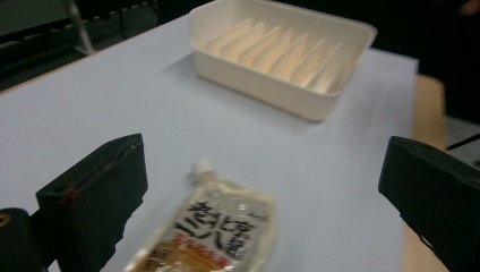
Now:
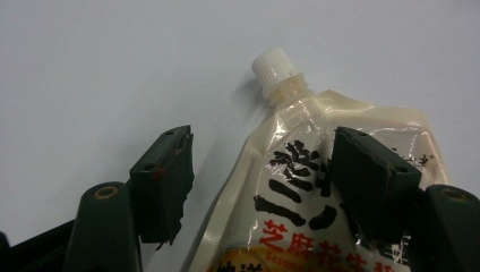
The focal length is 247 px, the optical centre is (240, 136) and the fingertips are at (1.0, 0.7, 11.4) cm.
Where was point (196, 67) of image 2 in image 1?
[167, 162]
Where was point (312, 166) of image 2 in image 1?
[208, 213]
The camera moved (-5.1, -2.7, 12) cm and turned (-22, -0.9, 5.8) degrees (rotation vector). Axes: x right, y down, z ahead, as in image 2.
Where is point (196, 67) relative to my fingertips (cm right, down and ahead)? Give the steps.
Match in image 1: (167, 162)
Lens distortion: small
Without the rotation = (167, 162) rotated by (22, 0.9, -5.8) degrees = (167, 73)
Parallax in x = 167 − 196 = -29 px
Pixels from centre = 167 − 240 = -73 px
Depth = (focal length × move right − pixels from centre × move ahead) ÷ parallax = (247 × (-5.1) − (-73) × 12) ÷ (-29) = (-1259.7 − (-876)) ÷ (-29) = -383.7 ÷ (-29) = 13.2 cm
Right of the camera = (x − centre x) × depth ÷ focal length = (196 − 240) × 13.2 ÷ 247 = -2.4 cm
Down from the camera = (y − centre y) × depth ÷ focal length = (67 − 136) × 13.2 ÷ 247 = -3.7 cm
Offset = (right, down, depth) − fingertips = (-2.4, -3.7, 13.2) − (1.0, 0.7, 11.4) = (-3.4, -4.4, 1.8) cm
Would closing now pinch that exact spot? no
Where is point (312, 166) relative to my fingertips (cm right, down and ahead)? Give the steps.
Match in image 1: (208, 213)
Lens distortion: small
Without the rotation = (208, 213) rotated by (22, 0.9, -5.8) degrees = (216, 118)
Parallax in x = 216 − 312 = -96 px
Pixels from centre = 216 − 240 = -24 px
Depth = (focal length × move right − pixels from centre × move ahead) ÷ parallax = (247 × (-5.1) − (-24) × 12) ÷ (-96) = (-1259.7 − (-288)) ÷ (-96) = -971.7 ÷ (-96) = 10.1 cm
Right of the camera = (x − centre x) × depth ÷ focal length = (312 − 240) × 10.1 ÷ 247 = 2.9 cm
Down from the camera = (y − centre y) × depth ÷ focal length = (166 − 136) × 10.1 ÷ 247 = 1.2 cm
Offset = (right, down, depth) − fingertips = (2.9, 1.2, 10.1) − (1.0, 0.7, 11.4) = (1.9, 0.5, -1.3) cm
Would closing now pinch that exact spot? maybe
